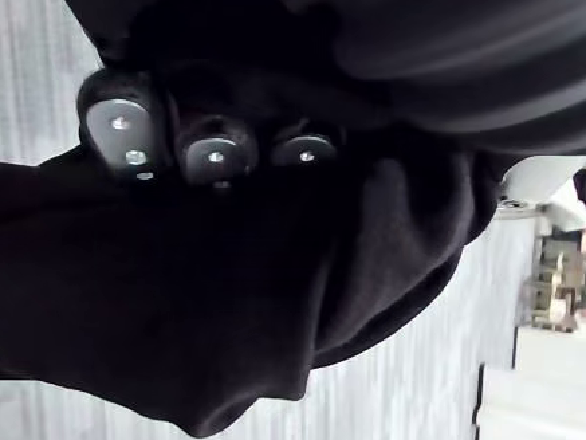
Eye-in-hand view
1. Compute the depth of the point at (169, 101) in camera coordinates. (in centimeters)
8.3 cm
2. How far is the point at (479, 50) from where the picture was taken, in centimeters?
4.9 cm
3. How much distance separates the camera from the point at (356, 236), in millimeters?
78 mm
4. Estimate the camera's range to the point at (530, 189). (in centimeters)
8.4 cm
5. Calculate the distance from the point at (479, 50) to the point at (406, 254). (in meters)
0.042 m
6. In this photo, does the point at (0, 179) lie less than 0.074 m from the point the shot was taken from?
no
